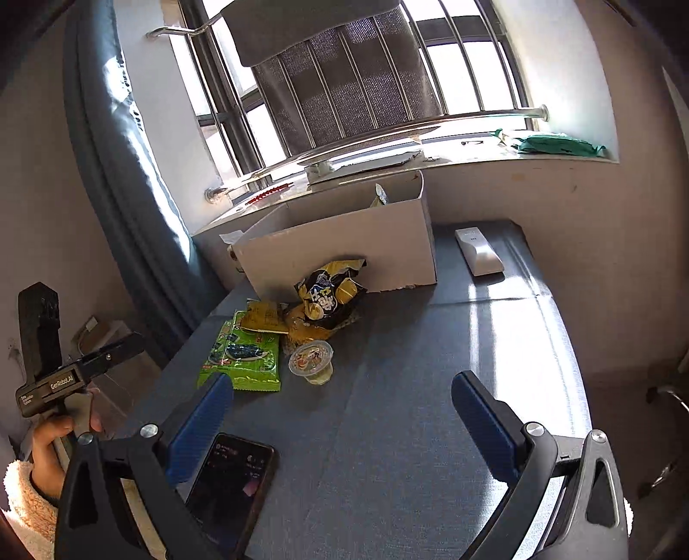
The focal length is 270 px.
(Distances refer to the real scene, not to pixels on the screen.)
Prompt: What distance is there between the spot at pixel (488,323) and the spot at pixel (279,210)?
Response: 0.436 m.

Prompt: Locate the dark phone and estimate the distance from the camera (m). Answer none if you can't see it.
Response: (233,491), 0.168 m

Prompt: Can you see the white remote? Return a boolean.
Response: True

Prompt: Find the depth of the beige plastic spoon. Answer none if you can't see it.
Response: none

